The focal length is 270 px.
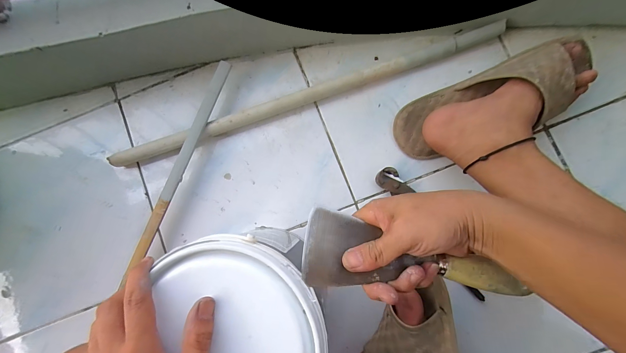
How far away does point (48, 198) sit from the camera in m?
0.443

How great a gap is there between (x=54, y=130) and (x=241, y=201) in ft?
1.145

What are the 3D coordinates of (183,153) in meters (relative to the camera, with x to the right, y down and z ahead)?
(-0.191, -0.034, 0.404)

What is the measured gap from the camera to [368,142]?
1.379 feet

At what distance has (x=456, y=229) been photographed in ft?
0.670

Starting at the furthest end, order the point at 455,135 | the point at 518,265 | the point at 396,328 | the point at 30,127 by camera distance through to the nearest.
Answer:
the point at 30,127, the point at 455,135, the point at 396,328, the point at 518,265

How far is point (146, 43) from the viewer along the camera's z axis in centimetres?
42.0

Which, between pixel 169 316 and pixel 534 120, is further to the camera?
pixel 534 120

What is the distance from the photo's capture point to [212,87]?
1.364 ft

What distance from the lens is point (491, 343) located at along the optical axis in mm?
372

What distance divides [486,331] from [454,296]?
0.179 ft

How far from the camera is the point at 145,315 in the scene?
20.6cm

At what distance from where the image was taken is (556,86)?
0.334 m

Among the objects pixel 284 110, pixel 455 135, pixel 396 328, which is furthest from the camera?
pixel 284 110

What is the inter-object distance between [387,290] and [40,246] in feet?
1.770

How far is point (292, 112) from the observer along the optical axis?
0.434 m

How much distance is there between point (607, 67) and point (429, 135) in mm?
309

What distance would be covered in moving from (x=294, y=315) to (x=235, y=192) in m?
0.248

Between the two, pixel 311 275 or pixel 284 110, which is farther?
pixel 284 110

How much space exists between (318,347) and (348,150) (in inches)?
10.75

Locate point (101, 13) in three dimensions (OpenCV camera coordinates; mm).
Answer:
(-281, -217, 364)

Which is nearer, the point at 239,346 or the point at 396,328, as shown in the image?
the point at 239,346

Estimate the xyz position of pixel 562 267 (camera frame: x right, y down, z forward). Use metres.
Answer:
(0.156, 0.057, 0.171)
